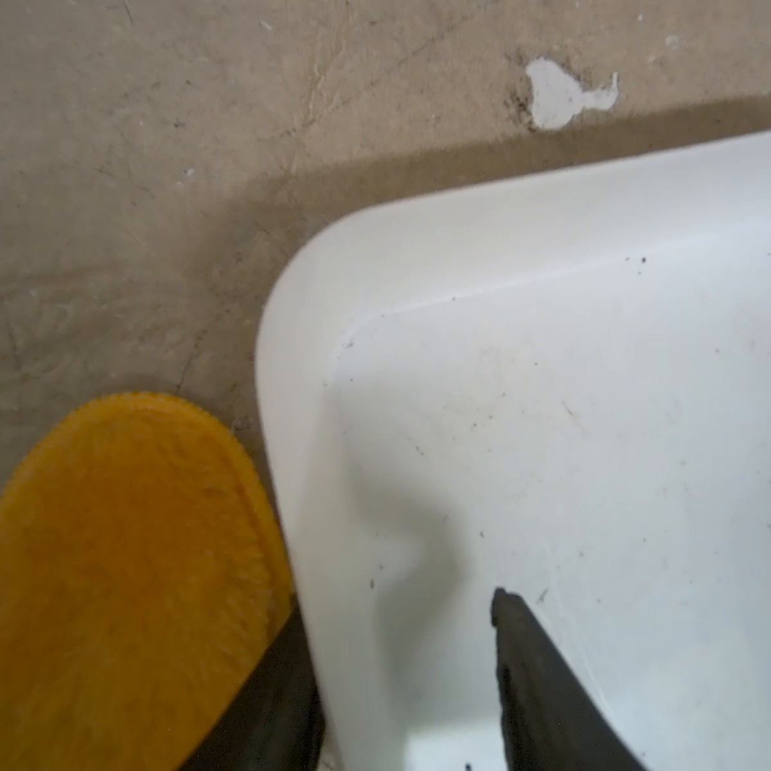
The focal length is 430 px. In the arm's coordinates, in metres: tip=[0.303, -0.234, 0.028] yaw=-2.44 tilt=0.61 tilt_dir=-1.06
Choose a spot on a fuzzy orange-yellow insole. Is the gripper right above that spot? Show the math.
Fuzzy orange-yellow insole: pixel (115, 611)
Where the gripper would land: (411, 603)
Gap right in the picture ≈ -0.065 m
Gap up in the picture ≈ 0.002 m
Picture right, in the arm's axes = (cos(yaw), sin(yaw)) = (cos(-2.44), sin(-2.44)) = (-0.764, -0.645)
Picture up, in the arm's axes = (-sin(yaw), cos(yaw)) = (0.645, -0.764)
Move = gap right · picture right + gap up · picture up = -0.065 · (-0.764, -0.645) + 0.002 · (0.645, -0.764) = (0.051, 0.040) m
Target = tip + move = (0.303, -0.234) + (0.051, 0.040) = (0.354, -0.194) m
Length of the move = √(0.051² + 0.040²) = 0.065 m
Lined up (within 0.02 m)? 0.065 ≥ 0.02, so no
